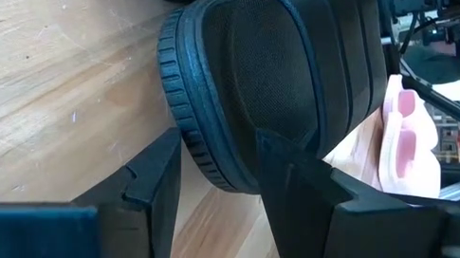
Pushing the pink slide at pixel <409, 166> over toward the black slide at pixel <270, 54>: left or right, camera view?
Left
Keeping the black slide at pixel <270, 54> visible while masking the pink slide at pixel <409, 166>, from which side of the image should a card slide in: left or right?
Right
With two side-by-side cameras at this spot, which would have the bigger pixel offset between views: the pink slide at pixel <409, 166> or the black slide at pixel <270, 54>?
The black slide
A robot reported the black slide at pixel <270, 54> as the less distant object compared with the pink slide at pixel <409, 166>. Was that report accurate?
Yes
